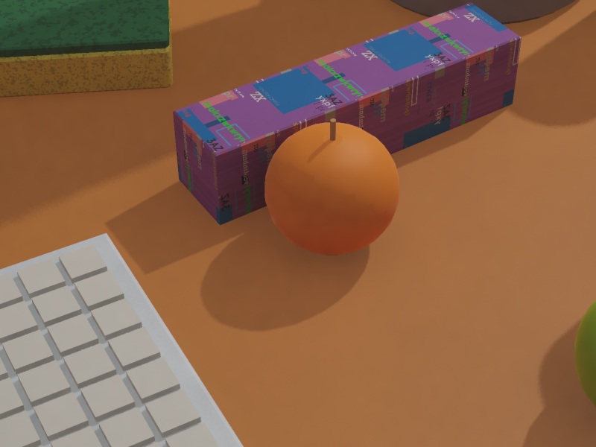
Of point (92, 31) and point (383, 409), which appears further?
point (92, 31)

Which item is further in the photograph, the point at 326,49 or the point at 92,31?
the point at 326,49

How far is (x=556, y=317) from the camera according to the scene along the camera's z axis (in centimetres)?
52.3

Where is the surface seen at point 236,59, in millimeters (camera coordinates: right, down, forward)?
(-34, -90, 673)

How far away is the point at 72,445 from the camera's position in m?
0.451

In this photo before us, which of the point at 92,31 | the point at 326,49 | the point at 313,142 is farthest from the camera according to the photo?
the point at 326,49

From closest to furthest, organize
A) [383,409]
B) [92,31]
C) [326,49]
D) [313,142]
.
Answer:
[383,409]
[313,142]
[92,31]
[326,49]

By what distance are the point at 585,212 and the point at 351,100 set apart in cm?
12.3

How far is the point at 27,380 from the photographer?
475mm

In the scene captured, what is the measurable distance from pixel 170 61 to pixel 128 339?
0.659ft

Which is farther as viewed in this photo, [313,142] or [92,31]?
[92,31]

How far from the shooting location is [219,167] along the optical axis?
546 millimetres

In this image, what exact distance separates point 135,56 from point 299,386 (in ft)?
0.741

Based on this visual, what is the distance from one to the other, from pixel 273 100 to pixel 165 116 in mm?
84

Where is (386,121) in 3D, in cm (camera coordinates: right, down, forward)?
(4.3, -5.0, 59.1)

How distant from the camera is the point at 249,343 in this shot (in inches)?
20.19

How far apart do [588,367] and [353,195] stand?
0.123 meters

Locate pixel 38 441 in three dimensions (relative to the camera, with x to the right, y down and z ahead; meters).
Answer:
(-0.097, 0.081, 0.453)

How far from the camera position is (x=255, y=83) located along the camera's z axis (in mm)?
582

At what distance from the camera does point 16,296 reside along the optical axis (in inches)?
20.08

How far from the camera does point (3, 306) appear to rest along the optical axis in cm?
50.9

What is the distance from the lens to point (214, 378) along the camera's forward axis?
498mm

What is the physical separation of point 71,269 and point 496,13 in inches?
11.88
